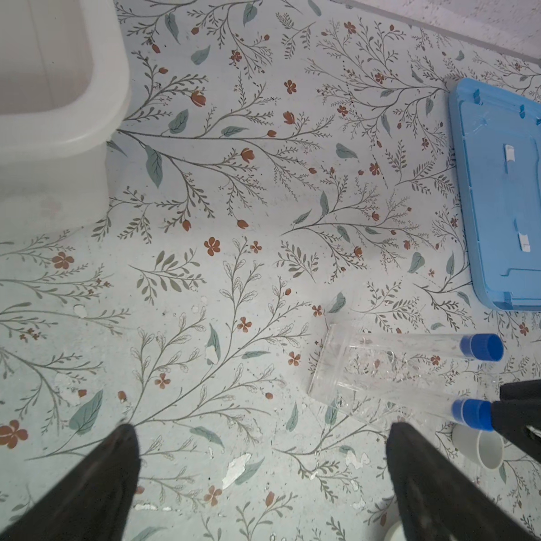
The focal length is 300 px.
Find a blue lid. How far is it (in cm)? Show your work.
Location: (529, 275)
Edge pixels: (500, 89), (534, 311)
Span in the image = sqrt((534 - 500)^2 + (311 - 89)^2) = 225 px
Real span: about 33.8 cm
Distance = focal length * real span / span in the image = 300 * 33.8 / 225 = 45.1 cm
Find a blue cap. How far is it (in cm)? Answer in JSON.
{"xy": [480, 346], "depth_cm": 18.4}
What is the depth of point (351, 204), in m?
0.371
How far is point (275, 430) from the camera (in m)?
0.295
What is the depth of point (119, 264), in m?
0.271
